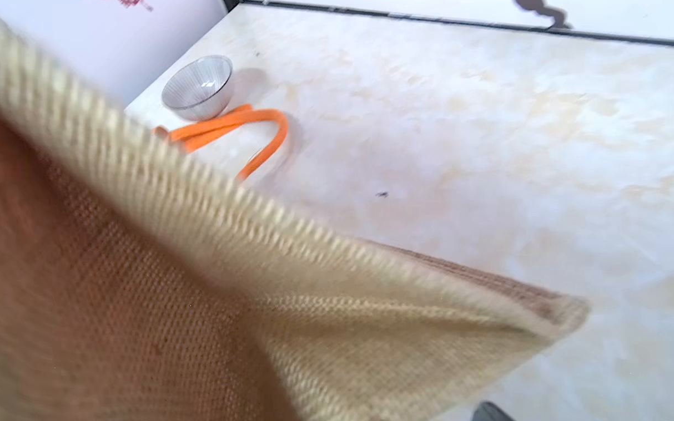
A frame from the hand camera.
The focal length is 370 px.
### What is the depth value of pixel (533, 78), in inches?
roughly 18.8 inches

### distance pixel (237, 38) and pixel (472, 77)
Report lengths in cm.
roughly 45.1 centimetres

